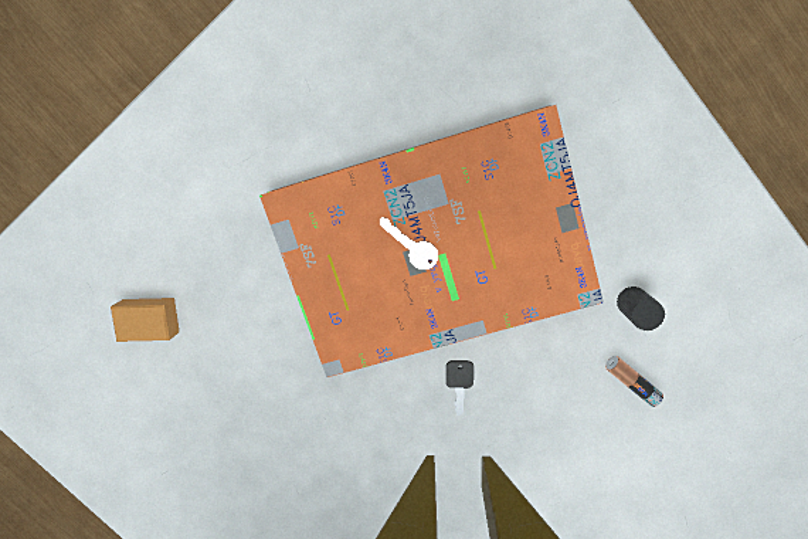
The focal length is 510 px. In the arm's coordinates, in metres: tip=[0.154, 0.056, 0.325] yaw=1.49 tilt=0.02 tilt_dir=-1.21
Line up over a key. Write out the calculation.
Key: pixel (416, 248)
Spot straight below the gripper: (442, 252)
Gap right in the picture: about -0.019 m
Gap up in the picture: about 0.004 m
Picture right, in the arm's axes = (cos(yaw), sin(yaw)) = (cos(1.49), sin(1.49)) = (0.081, 0.997)
Picture up, in the arm's axes = (-sin(yaw), cos(yaw)) = (-0.997, 0.081)
Move = gap right * picture right + gap up * picture up = -0.019 * (0.081, 0.997) + 0.004 * (-0.997, 0.081) = (-0.006, -0.019) m
Goal = tip + move = (0.154, 0.056) + (-0.006, -0.019) = (0.148, 0.037) m
Length of the move = sqrt((-0.006)^2 + (-0.019)^2) = 0.01992 m
Lined up already (within 0.02 m)? 0.01992 < 0.02, so yes
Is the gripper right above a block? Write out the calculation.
Block: pixel (145, 319)
Spot straight below the gripper: (442, 252)
Gap right in the picture: about -0.231 m
Gap up in the picture: about -0.054 m
Picture right, in the arm's axes = (cos(yaw), sin(yaw)) = (cos(1.49), sin(1.49)) = (0.081, 0.997)
Picture up, in the arm's axes = (-sin(yaw), cos(yaw)) = (-0.997, 0.081)
Move = gap right * picture right + gap up * picture up = -0.231 * (0.081, 0.997) + (-0.054) * (-0.997, 0.081) = (0.035, -0.235) m
Goal = tip + move = (0.154, 0.056) + (0.035, -0.235) = (0.189, -0.179) m
Length of the move = sqrt(0.035^2 + (-0.235)^2) = 0.238 m
Lined up (within 0.02 m)? 0.238 >= 0.02, so no
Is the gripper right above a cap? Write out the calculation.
Cap: pixel (641, 308)
Spot straight below the gripper: (442, 252)
Gap right in the picture: about 0.147 m
Gap up in the picture: about -0.038 m
Picture right, in the arm's axes = (cos(yaw), sin(yaw)) = (cos(1.49), sin(1.49)) = (0.081, 0.997)
Picture up, in the arm's axes = (-sin(yaw), cos(yaw)) = (-0.997, 0.081)
Move = gap right * picture right + gap up * picture up = 0.147 * (0.081, 0.997) + (-0.038) * (-0.997, 0.081) = (0.050, 0.143) m
Goal = tip + move = (0.154, 0.056) + (0.050, 0.143) = (0.204, 0.199) m
Length of the move = sqrt(0.050^2 + 0.143^2) = 0.151 m
Lined up (within 0.02 m)? 0.151 >= 0.02, so no
